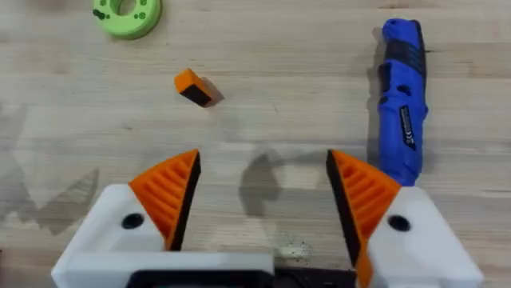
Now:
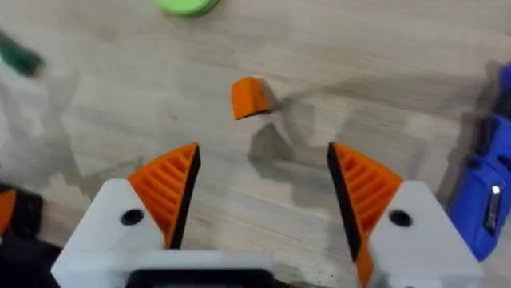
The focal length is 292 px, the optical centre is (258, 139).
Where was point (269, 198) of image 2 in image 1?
[229, 181]
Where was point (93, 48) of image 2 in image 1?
[44, 82]
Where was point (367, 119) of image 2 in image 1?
[296, 91]
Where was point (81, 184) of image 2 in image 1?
[37, 217]
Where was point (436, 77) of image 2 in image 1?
[338, 47]
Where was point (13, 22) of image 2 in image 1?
out of view
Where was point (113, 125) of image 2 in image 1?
[69, 148]
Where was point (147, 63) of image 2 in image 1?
[97, 85]
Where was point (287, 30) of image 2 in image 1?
[215, 36]
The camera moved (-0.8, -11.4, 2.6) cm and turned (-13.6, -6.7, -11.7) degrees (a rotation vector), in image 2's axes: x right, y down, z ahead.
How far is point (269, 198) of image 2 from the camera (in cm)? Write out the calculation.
In image 1: (229, 181)
Lens distortion: small
Corrected for the turn = (229, 181) rotated by (13.6, 6.7, 11.7) degrees = (262, 108)
Shift in y = 108 - 198 = -90 px
Pixels from centre = 108 - 139 = -31 px
Depth = (focal length * move down - pixels from centre * move ahead) / shift = (292 * (-11.4) - (-31) * 2.6) / (-90) = (-3328.8 - (-80.6)) / (-90) = -3248.2 / (-90) = 36.1 cm
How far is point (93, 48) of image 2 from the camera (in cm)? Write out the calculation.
In image 1: (44, 82)
Lens distortion: small
Corrected for the turn = (44, 82) rotated by (13.6, 6.7, 11.7) degrees = (98, -28)
Shift in y = -28 - 48 = -76 px
Pixels from centre = -28 - 139 = -167 px
Depth = (focal length * move down - pixels from centre * move ahead) / shift = (292 * (-11.4) - (-167) * 2.6) / (-76) = (-3328.8 - (-434.2)) / (-76) = -2894.6 / (-76) = 38.1 cm
